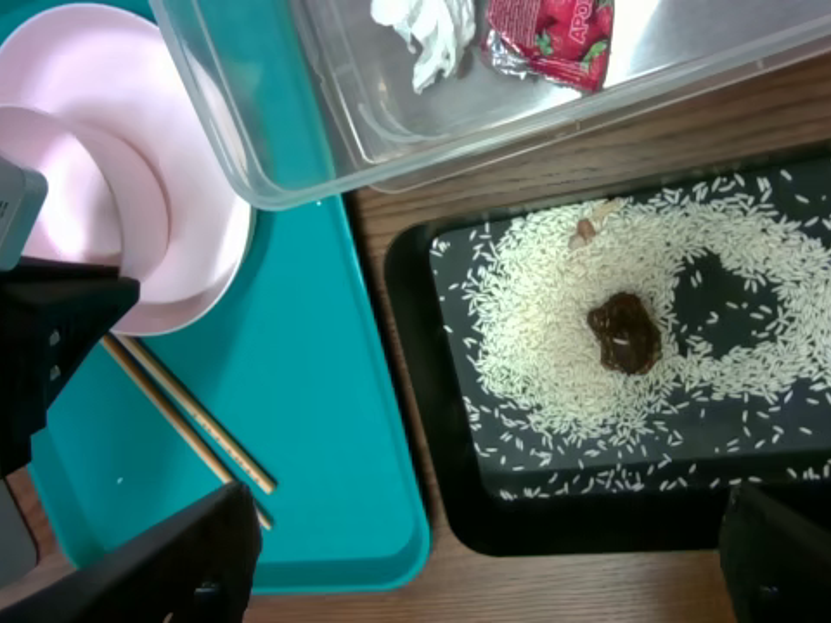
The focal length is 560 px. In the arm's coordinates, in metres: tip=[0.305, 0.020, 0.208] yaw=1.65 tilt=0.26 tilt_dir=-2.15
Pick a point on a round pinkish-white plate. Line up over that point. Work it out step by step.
Round pinkish-white plate: at (82, 68)
Where the gripper would land: (570, 270)
Error right in the image ≈ -0.286 m
Error up in the image ≈ 0.106 m
Image right, in the arm's axes = (cos(yaw), sin(yaw)) = (cos(1.65), sin(1.65)) = (-0.079, 0.997)
Image up, in the arm's axes = (-sin(yaw), cos(yaw)) = (-0.997, -0.079)
Move = error right × image right + error up × image up = -0.286 × (-0.079, 0.997) + 0.106 × (-0.997, -0.079) = (-0.083, -0.294) m
New position = tip + move = (0.305, 0.020) + (-0.083, -0.294) = (0.222, -0.274) m
Distance to move = √((-0.083)² + (-0.294)²) = 0.305 m
Lined up before the move (within 0.02 m)? 0.305 ≥ 0.02, so no
